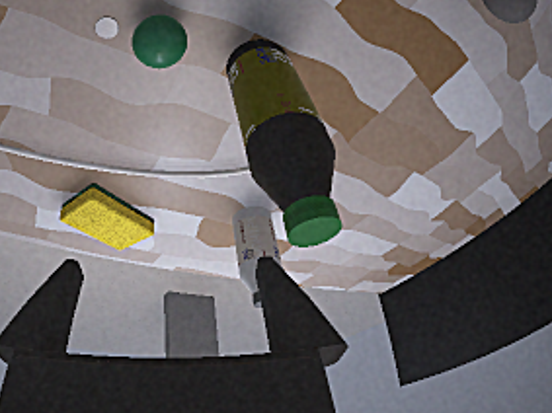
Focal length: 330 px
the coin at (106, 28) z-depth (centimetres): 19.4
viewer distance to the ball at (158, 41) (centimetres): 18.4
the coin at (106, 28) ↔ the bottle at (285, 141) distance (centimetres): 15.8
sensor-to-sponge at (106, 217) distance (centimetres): 34.3
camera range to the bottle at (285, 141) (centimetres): 17.7
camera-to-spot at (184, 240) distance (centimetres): 46.3
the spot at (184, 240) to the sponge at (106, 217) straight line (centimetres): 14.0
